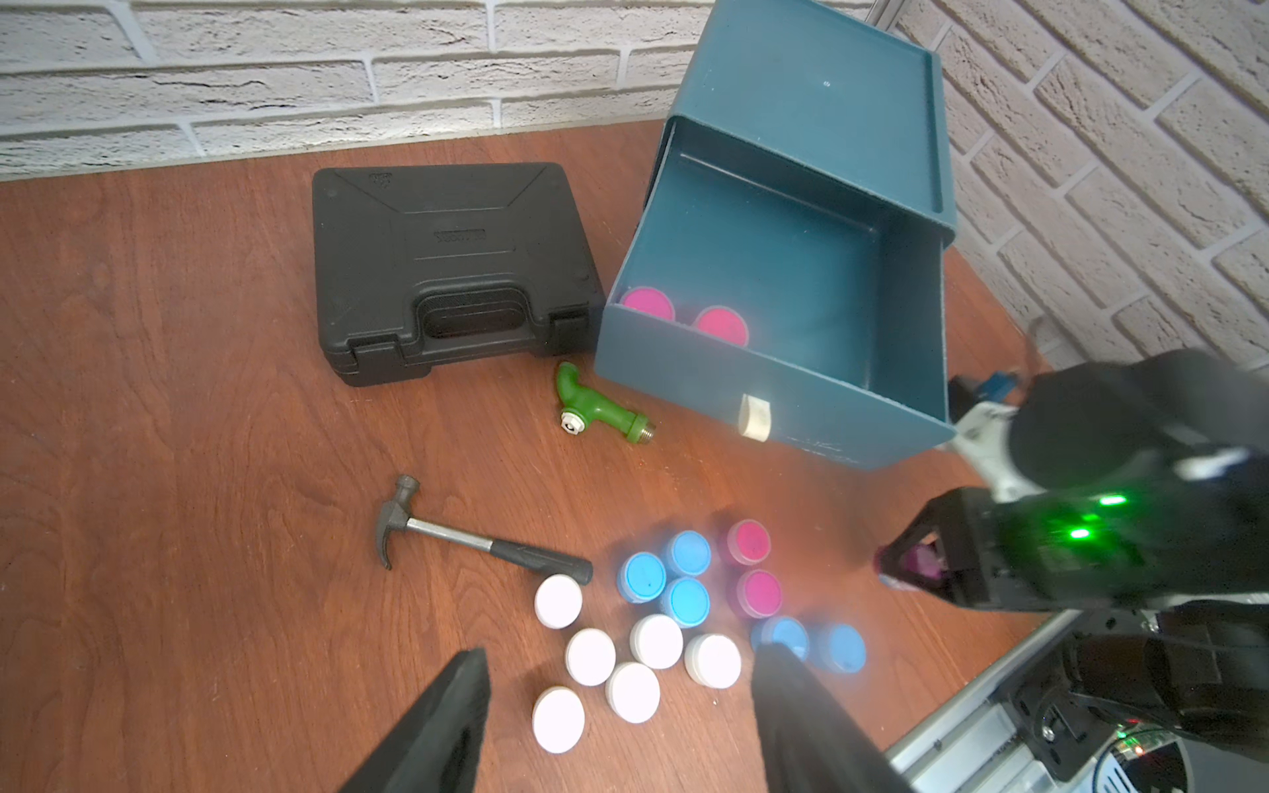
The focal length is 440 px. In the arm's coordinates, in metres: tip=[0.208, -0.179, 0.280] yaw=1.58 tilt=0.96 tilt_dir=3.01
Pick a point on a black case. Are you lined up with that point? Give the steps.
Black case: at (447, 262)
Going straight down, the gripper lands at: (552, 658)
Gap right in the image: about -0.115 m
Gap up in the image: about 0.285 m
Image right, in the arm's axes = (cos(yaw), sin(yaw)) = (cos(1.58), sin(1.58)) = (-0.009, 1.000)
Image up, in the arm's axes = (-sin(yaw), cos(yaw)) = (-1.000, -0.009)
Move = gap right * image right + gap up * image up = -0.115 * (-0.009, 1.000) + 0.285 * (-1.000, -0.009) = (-0.284, -0.118) m
Goal = tip + move = (0.208, -0.179) + (-0.284, -0.118) = (-0.076, -0.297) m
Distance to move = sqrt((-0.284)^2 + (-0.118)^2) = 0.308 m
Lined up (within 0.02 m)? 0.308 >= 0.02, so no
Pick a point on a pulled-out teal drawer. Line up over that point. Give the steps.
Pulled-out teal drawer: at (775, 412)
Going straight down, the gripper lands at: (552, 658)
Gap right in the image: about 0.101 m
Gap up in the image: about 0.110 m
Image right, in the arm's axes = (cos(yaw), sin(yaw)) = (cos(1.58), sin(1.58)) = (-0.009, 1.000)
Image up, in the arm's axes = (-sin(yaw), cos(yaw)) = (-1.000, -0.009)
Move = gap right * image right + gap up * image up = 0.101 * (-0.009, 1.000) + 0.110 * (-1.000, -0.009) = (-0.111, 0.100) m
Goal = tip + move = (0.208, -0.179) + (-0.111, 0.100) = (0.097, -0.079) m
Distance to move = sqrt((-0.111)^2 + 0.100^2) = 0.149 m
Already lined up (within 0.02 m)? 0.149 >= 0.02, so no
